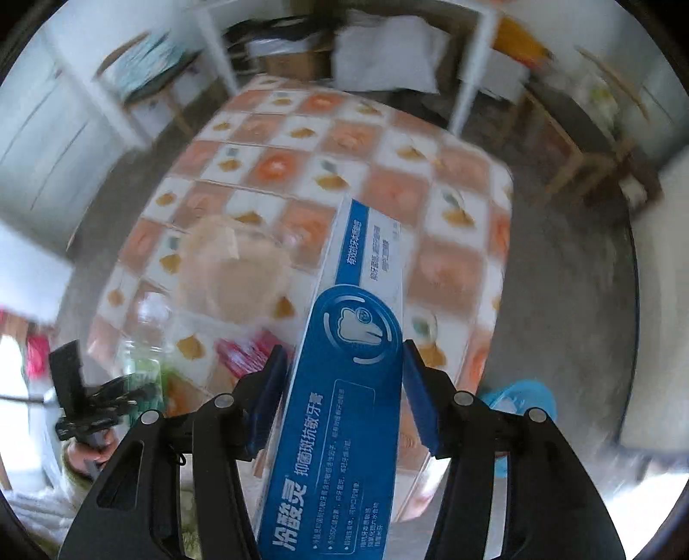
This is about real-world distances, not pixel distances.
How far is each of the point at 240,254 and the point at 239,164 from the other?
17.6 cm

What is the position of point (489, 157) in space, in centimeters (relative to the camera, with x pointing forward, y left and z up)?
(38.2, -26.7, 22.9)

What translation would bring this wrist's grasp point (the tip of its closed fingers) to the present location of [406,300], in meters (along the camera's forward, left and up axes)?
(0.182, -0.078, 0.017)

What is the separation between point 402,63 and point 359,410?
1.488 metres

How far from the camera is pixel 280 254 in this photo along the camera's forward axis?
1.105 ft

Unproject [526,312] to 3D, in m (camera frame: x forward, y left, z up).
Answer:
(0.769, -0.656, -0.100)

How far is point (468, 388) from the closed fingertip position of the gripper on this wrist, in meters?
0.229

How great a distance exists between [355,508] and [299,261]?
29.0 centimetres

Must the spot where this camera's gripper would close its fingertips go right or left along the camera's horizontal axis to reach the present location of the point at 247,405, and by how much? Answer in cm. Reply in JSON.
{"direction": "left", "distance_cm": 3.1}

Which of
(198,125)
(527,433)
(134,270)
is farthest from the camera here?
(198,125)

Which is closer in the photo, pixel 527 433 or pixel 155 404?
pixel 527 433

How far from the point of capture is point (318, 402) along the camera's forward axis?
9.3 centimetres

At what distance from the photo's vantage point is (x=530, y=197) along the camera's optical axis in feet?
2.989

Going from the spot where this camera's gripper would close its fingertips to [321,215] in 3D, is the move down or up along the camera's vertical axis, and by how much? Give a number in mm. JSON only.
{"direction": "up", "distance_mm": 130}

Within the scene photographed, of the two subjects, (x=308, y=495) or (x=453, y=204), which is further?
(x=453, y=204)

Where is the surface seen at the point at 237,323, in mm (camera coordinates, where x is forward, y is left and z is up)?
(311, 129, -49)

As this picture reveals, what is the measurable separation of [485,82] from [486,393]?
1.661 metres

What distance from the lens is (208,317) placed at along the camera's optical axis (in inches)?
12.37

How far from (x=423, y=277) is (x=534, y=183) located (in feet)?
3.669

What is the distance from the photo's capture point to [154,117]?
1035mm

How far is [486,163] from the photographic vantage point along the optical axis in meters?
0.376

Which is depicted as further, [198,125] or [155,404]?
[198,125]

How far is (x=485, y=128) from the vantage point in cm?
104.7

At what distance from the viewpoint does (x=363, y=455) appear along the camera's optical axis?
0.282ft

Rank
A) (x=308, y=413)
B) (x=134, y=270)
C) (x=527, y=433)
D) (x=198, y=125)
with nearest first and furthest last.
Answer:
(x=527, y=433), (x=308, y=413), (x=134, y=270), (x=198, y=125)

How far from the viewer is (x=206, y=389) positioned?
0.284m

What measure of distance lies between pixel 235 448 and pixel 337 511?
4.5 centimetres
